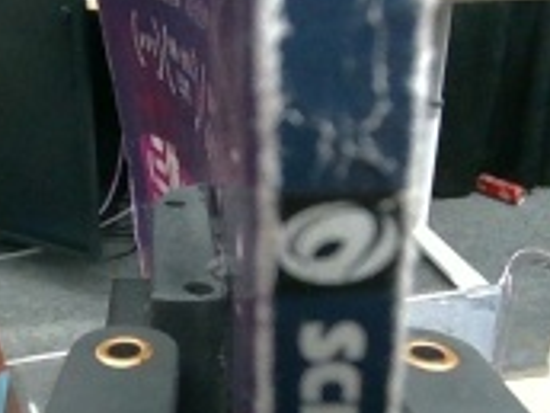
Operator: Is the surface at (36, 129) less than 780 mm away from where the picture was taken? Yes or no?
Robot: No.
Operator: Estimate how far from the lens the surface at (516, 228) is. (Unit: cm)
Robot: 213.8 cm.
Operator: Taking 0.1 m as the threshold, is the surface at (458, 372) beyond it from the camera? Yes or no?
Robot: No.
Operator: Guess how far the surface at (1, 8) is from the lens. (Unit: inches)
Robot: 56.9 in.
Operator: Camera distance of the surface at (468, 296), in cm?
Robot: 28.4 cm.
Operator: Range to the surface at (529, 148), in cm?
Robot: 234.4 cm.
